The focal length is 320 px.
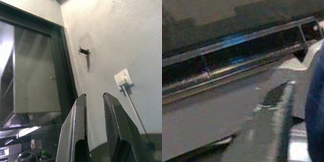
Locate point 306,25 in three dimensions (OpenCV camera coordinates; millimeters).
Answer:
(62, -57, 317)

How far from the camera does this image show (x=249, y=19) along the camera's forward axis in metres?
0.320

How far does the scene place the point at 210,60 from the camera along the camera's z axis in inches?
12.46

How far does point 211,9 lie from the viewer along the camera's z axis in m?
0.309

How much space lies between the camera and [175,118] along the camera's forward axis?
0.329 metres

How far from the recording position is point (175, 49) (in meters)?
0.319

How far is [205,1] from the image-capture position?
0.304m

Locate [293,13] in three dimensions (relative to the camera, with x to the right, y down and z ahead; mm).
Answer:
(51, -70, 324)

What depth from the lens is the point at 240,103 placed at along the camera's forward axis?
1.109 feet

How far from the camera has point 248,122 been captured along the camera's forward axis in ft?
0.295

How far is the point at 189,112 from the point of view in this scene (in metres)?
0.329

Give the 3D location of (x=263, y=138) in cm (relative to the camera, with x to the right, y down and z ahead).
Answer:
(0.5, 1.4, 8.0)
